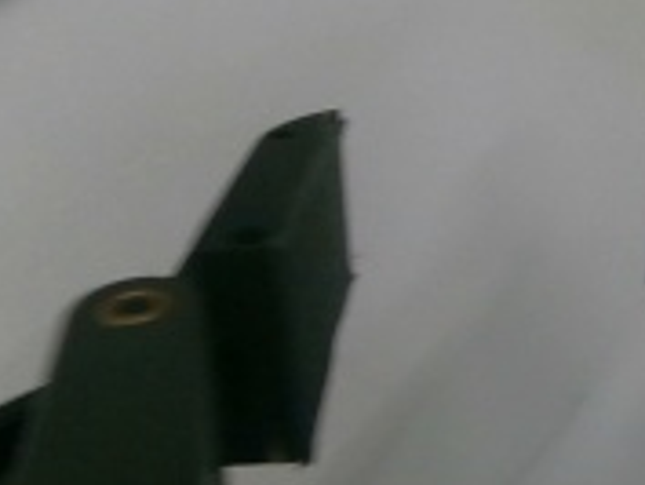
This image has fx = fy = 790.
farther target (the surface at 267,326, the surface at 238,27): the surface at 238,27
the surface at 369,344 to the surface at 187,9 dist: 9.6 centimeters
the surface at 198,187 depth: 17.3 centimeters
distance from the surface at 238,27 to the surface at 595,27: 8.6 centimeters
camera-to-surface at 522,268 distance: 15.7 centimeters
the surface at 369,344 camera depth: 15.4 centimeters
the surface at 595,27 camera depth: 18.3 centimeters
